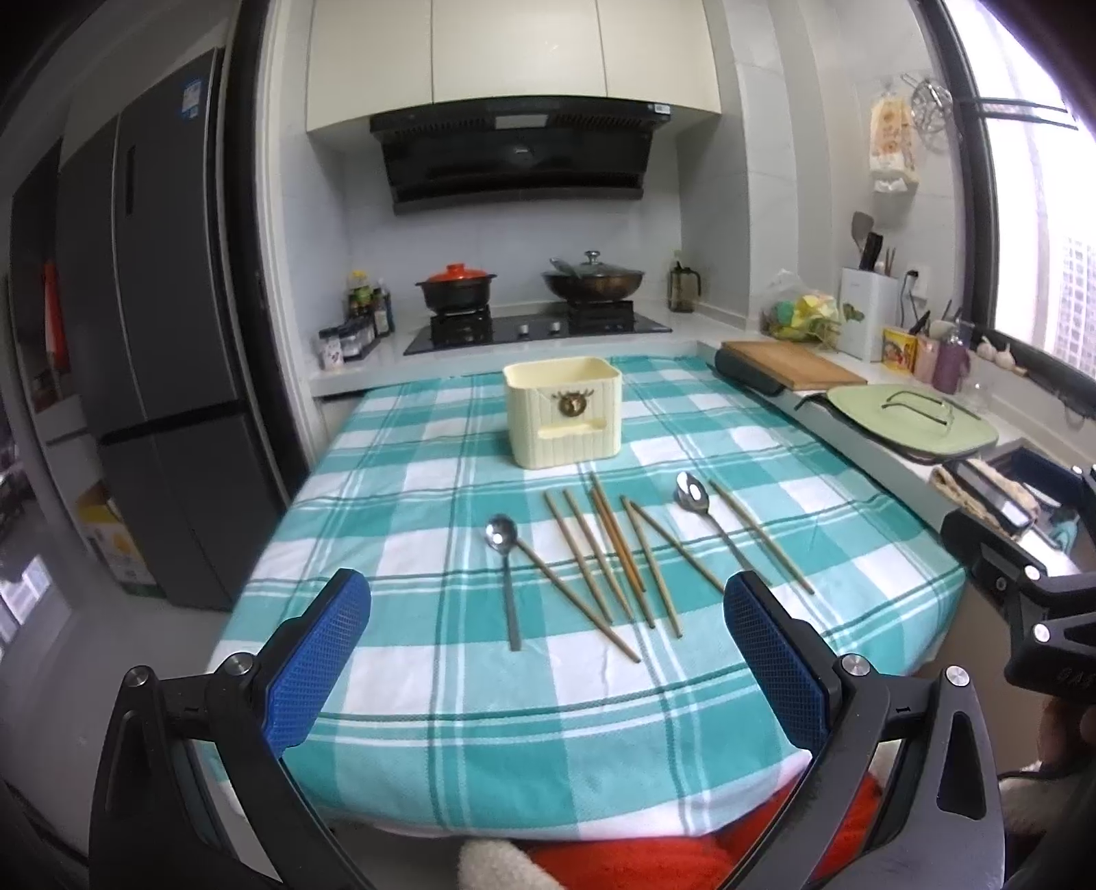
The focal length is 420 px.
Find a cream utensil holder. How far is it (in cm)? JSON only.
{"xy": [561, 403], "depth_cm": 56.3}
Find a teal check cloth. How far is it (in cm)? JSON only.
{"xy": [443, 730], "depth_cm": 25.6}
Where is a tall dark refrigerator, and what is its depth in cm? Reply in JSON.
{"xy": [211, 443], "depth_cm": 90.5}
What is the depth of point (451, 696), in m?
0.29
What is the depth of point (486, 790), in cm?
21.6
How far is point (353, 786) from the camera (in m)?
0.21
